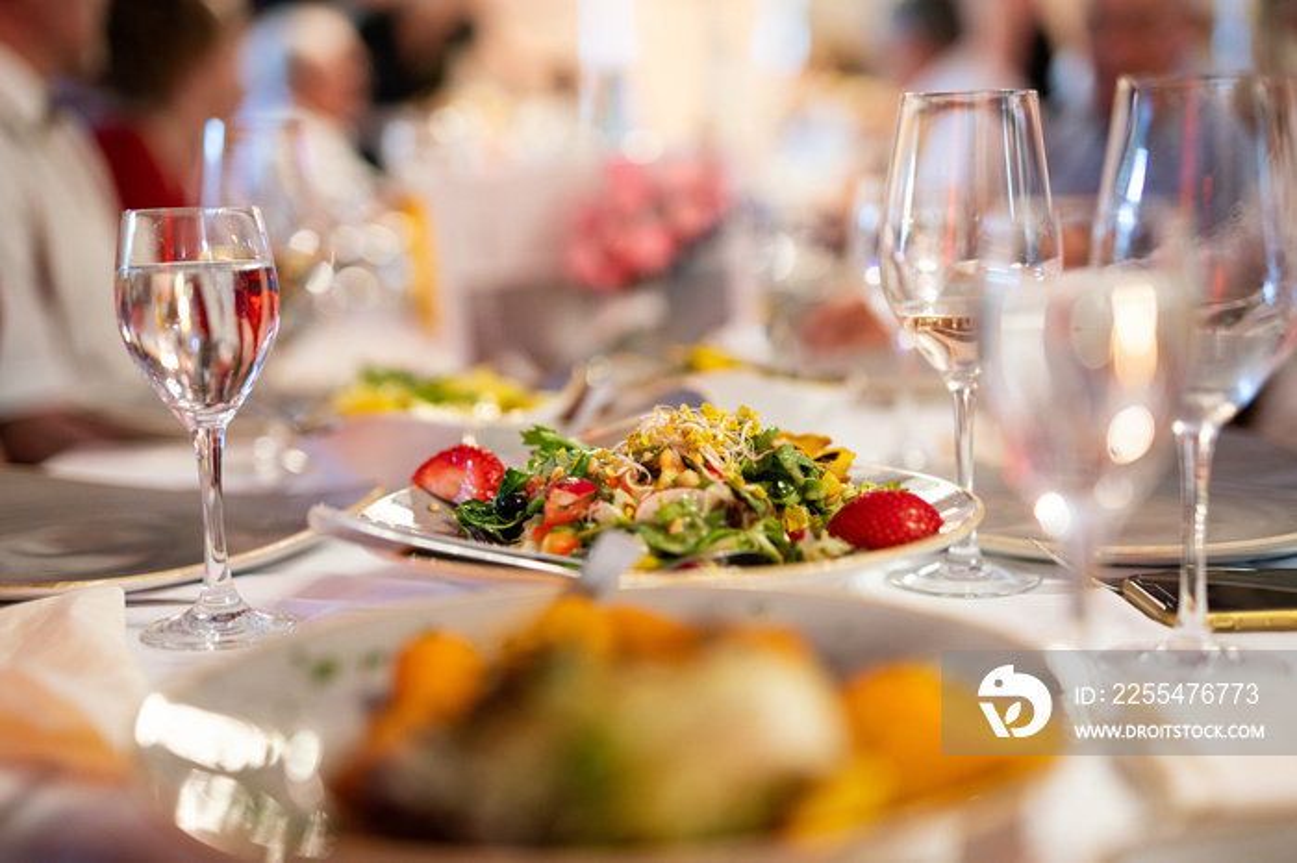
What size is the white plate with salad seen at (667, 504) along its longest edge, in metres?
It's about 0.263 m long.
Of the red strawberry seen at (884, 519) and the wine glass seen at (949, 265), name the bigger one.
I think the wine glass.
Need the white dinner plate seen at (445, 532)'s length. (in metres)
I'd guess 0.266 m.
